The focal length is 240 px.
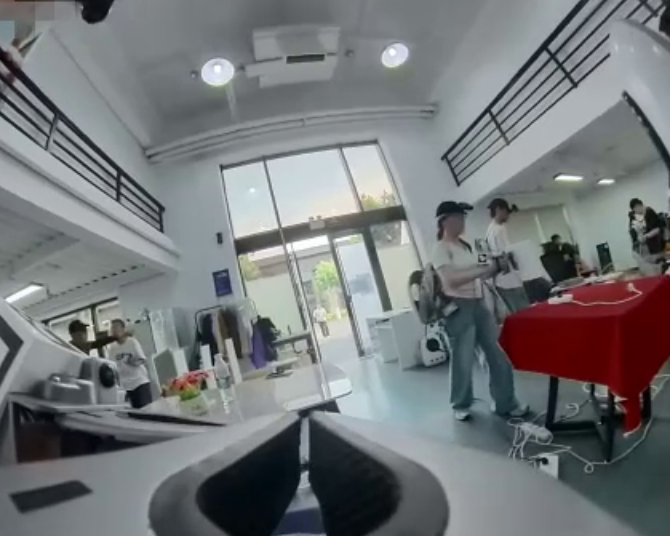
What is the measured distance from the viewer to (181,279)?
3.835 meters

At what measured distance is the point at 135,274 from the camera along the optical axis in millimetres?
3640

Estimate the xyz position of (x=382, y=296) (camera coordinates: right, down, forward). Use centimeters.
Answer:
(93.0, 54.4, 463.3)

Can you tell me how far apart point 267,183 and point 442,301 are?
4.187 metres

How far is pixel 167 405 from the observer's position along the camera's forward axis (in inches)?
39.95

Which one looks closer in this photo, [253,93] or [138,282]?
[138,282]

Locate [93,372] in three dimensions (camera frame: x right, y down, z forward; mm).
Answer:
(-160, 67, 105)

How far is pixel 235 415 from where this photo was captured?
78.7 centimetres

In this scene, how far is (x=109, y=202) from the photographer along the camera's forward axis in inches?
79.55

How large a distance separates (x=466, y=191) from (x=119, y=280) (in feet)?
23.603

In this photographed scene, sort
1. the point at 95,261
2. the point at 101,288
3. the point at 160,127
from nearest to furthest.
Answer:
the point at 95,261 < the point at 101,288 < the point at 160,127

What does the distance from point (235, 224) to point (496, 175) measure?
4.911m

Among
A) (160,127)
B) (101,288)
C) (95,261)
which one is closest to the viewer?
(95,261)

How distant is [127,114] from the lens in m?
2.850

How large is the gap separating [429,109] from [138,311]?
24.369ft

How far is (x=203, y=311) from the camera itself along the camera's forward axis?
140.37 inches

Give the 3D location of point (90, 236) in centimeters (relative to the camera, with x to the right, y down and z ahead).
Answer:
(-256.1, -41.8, 181.3)

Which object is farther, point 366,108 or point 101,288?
point 366,108

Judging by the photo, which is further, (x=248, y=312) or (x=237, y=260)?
(x=237, y=260)

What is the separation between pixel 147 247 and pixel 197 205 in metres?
1.558

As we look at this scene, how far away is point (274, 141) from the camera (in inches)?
186.15

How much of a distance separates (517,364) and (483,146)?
4.503 metres

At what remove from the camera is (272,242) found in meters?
4.446
